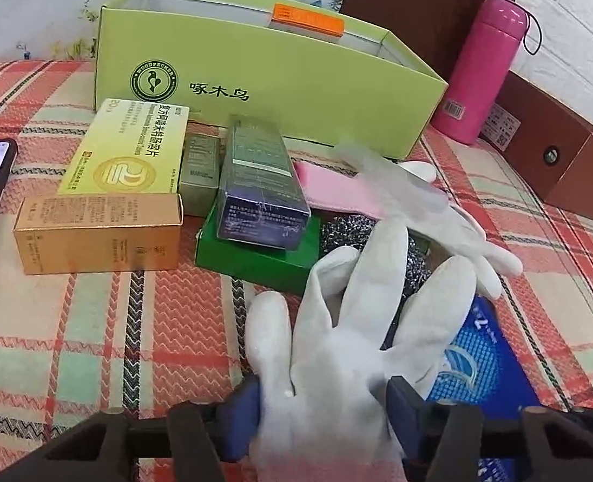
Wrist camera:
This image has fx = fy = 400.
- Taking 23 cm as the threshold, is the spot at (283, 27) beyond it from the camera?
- yep
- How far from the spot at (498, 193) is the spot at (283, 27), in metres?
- 0.276 m
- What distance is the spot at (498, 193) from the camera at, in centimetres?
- The camera is 39.4 cm from the spot at (498, 193).
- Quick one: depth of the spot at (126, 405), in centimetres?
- Roughly 13.8 cm.
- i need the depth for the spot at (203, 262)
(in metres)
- The camera is 0.200 m from the spot at (203, 262).
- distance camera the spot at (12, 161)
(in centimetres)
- Depth: 21.4 cm.
